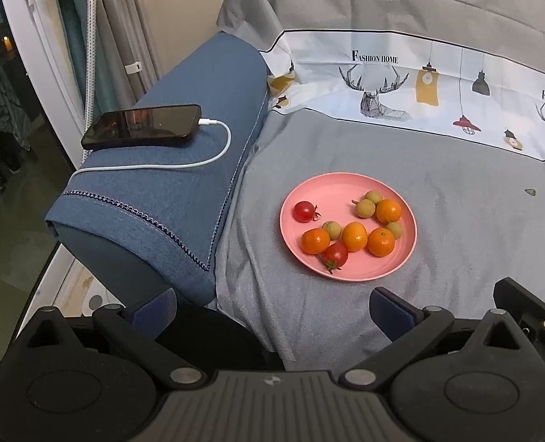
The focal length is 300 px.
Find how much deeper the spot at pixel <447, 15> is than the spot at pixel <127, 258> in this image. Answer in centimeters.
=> 24.4 centimetres
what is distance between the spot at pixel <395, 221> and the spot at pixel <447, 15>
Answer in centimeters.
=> 58.6 centimetres
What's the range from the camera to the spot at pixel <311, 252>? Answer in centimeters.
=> 38.3 centimetres
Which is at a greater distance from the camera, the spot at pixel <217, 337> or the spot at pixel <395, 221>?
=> the spot at pixel <395, 221>
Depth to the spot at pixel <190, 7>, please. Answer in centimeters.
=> 78.3 centimetres
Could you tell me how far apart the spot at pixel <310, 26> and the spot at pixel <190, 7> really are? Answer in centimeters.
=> 47.3 centimetres
